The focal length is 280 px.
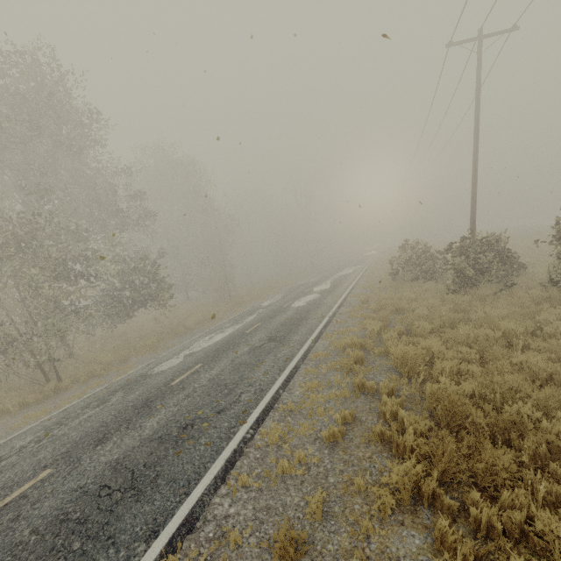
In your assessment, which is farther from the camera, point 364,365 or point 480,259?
point 480,259

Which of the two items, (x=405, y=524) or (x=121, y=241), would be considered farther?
(x=121, y=241)

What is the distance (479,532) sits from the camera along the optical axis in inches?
132

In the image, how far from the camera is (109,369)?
1304 cm

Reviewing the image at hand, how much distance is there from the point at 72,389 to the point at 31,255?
6.46m

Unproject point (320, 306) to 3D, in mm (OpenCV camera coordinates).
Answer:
(2302, 1492, 16188)

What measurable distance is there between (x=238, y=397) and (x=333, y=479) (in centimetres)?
348

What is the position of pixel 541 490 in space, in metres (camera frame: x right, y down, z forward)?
(3.20, 2.58, 3.44)

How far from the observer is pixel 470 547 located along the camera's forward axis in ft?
9.54

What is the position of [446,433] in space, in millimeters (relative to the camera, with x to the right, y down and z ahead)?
(2831, 2607, 4781)

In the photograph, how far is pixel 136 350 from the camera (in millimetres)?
16766

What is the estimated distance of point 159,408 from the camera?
7.46m

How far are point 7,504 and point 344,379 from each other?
7161 mm

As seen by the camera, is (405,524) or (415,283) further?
(415,283)

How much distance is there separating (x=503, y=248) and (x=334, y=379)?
10.1m

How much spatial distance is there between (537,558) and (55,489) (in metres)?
7.26

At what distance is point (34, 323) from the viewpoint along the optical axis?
12.2 meters

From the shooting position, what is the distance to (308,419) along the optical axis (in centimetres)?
609

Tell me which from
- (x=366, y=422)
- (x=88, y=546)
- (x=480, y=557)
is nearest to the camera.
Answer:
(x=480, y=557)

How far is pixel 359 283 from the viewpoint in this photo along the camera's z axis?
73.5 feet

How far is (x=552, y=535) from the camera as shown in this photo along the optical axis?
112 inches

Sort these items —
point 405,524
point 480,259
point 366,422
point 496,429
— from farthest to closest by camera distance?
point 480,259, point 366,422, point 496,429, point 405,524
